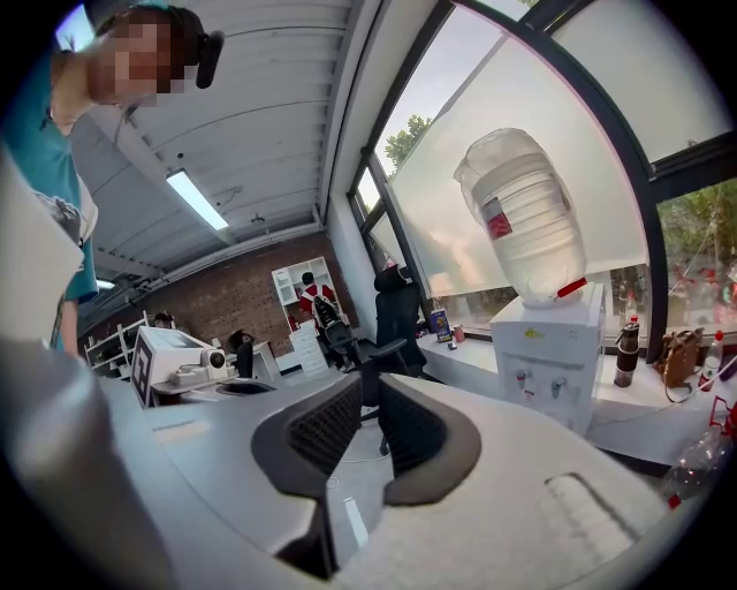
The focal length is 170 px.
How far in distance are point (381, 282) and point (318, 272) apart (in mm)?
2004

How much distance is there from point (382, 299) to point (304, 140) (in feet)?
6.385

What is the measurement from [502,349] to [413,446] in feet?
1.731

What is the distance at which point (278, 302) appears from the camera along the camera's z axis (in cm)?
309.5

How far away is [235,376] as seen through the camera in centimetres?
16.1

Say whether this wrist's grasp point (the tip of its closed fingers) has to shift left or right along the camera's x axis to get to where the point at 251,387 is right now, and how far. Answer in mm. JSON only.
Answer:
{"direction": "left", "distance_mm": 112}

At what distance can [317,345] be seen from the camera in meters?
2.671

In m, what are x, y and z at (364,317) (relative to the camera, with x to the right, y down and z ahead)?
(-0.078, 0.456, 3.081)

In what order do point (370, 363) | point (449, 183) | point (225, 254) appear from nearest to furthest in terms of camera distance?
1. point (449, 183)
2. point (370, 363)
3. point (225, 254)

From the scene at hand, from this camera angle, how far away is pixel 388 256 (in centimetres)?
230.6

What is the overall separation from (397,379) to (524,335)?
46.4 centimetres

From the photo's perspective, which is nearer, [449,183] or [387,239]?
[449,183]

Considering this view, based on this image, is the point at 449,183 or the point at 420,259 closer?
the point at 449,183

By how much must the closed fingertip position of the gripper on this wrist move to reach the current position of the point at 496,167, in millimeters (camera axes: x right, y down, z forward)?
(315, -353, 204)

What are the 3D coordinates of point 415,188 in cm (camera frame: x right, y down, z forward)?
(40.1, -89.7, 135.6)

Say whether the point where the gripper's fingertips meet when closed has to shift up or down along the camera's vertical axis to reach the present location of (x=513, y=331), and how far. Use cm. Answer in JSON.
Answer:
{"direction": "down", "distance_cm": 5.3}

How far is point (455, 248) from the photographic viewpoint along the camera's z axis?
1220 mm

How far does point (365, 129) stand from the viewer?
139.8 centimetres

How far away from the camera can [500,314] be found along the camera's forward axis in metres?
0.466

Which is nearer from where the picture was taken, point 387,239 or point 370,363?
point 370,363

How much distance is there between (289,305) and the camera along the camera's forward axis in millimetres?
3050

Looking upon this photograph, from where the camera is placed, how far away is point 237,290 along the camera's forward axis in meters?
2.879

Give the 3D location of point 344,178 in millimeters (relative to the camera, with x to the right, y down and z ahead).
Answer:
(-331, -1578, 2153)

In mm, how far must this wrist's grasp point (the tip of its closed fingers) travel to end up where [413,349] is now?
1132

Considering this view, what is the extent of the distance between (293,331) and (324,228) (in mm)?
2070

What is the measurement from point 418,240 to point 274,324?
2929mm

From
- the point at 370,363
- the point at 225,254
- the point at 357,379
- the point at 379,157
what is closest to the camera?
the point at 357,379
